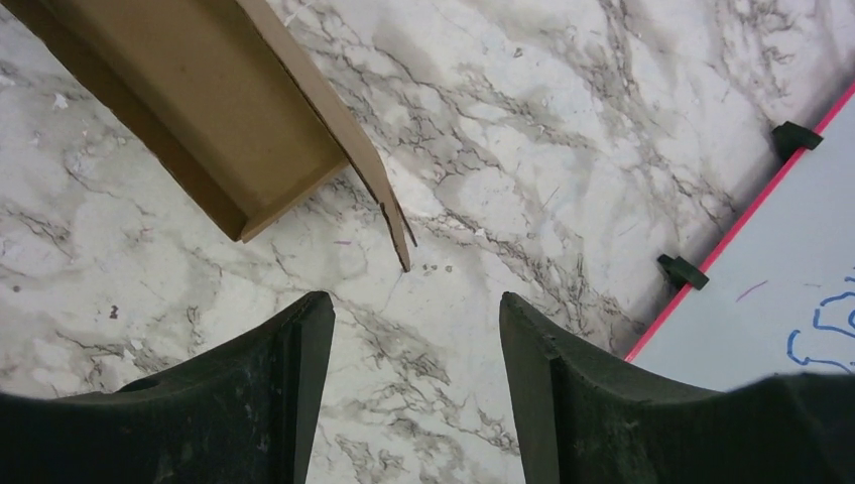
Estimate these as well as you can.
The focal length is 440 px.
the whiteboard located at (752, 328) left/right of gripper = right
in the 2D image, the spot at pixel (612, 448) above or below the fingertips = below
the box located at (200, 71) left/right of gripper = left
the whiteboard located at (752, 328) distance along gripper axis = 3.6 in
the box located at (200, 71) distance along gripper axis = 6.7 in
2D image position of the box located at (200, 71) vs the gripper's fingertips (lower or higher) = higher
